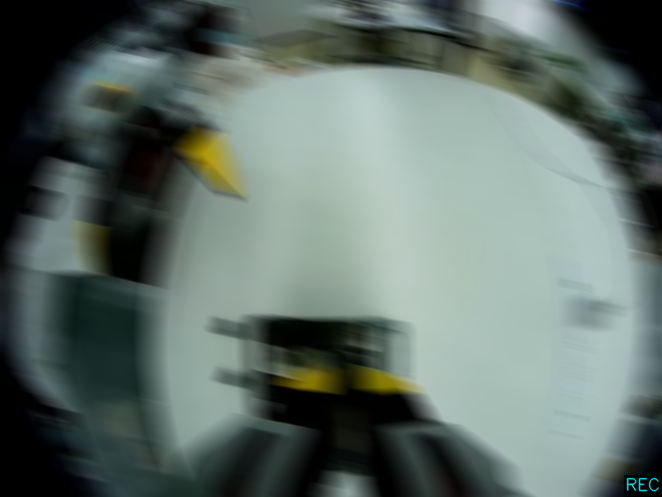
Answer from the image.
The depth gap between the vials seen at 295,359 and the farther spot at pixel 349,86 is 16 centimetres.
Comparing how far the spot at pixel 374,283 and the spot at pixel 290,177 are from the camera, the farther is the spot at pixel 290,177.
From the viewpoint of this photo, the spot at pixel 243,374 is 19 centimetres away.
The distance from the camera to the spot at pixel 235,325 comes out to 20 centimetres.
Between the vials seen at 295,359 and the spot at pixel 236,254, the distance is 14 centimetres.
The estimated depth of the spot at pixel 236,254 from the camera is 22 centimetres.
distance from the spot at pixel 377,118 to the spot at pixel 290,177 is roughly 16 centimetres
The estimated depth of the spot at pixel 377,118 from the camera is 27 centimetres.
